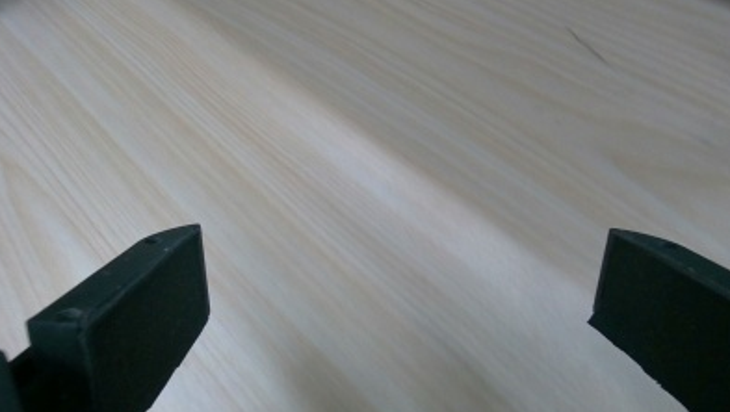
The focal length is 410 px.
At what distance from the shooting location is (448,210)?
155 mm

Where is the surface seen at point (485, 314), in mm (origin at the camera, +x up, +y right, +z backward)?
(-37, 41, -135)

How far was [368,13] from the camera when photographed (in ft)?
0.705

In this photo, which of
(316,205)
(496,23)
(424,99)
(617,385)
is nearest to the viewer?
(617,385)

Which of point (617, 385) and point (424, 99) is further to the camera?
point (424, 99)

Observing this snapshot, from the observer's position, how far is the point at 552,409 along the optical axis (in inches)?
4.75

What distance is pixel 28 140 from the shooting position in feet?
0.587

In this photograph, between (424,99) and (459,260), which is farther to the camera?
(424,99)

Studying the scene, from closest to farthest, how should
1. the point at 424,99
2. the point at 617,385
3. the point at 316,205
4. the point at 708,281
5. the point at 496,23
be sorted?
the point at 708,281 → the point at 617,385 → the point at 316,205 → the point at 424,99 → the point at 496,23

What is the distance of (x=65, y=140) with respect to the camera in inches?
7.01

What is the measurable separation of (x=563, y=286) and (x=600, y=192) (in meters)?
0.045

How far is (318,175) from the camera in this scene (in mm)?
165

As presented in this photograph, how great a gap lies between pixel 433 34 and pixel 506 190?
9.5 cm

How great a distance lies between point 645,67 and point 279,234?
0.606 feet

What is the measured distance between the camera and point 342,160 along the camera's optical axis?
16.8 cm

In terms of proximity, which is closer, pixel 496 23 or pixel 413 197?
pixel 413 197

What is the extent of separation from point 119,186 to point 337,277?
99mm

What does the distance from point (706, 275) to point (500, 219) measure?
85 millimetres

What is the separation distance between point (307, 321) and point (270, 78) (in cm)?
11.8

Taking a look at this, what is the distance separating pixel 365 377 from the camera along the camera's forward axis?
0.415 feet

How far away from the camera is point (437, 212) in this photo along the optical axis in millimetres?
155

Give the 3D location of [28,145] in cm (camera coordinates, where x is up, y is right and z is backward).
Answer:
(2.7, -14.9, -17.7)

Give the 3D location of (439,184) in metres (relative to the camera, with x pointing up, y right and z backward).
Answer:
(0.008, 0.030, -0.161)
